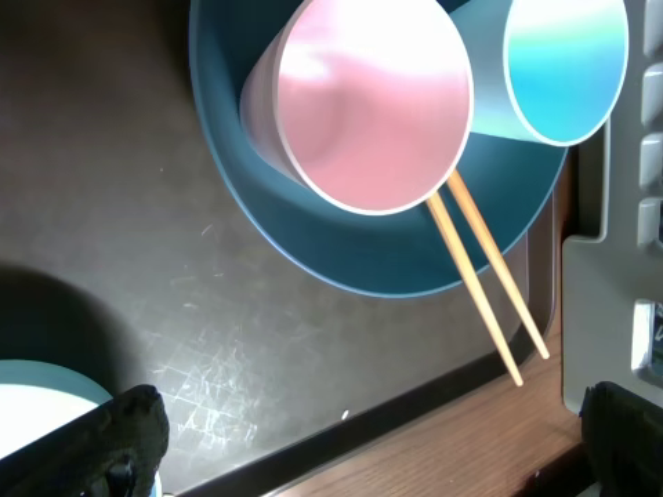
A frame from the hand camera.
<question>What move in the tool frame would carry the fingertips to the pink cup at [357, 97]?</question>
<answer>left: 0.6 centimeters, up: 4.3 centimeters, forward: 15.0 centimeters</answer>
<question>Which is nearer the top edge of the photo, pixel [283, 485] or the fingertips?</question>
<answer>the fingertips</answer>
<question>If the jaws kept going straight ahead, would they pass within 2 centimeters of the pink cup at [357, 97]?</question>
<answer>no</answer>
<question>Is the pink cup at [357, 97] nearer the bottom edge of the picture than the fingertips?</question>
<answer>no</answer>
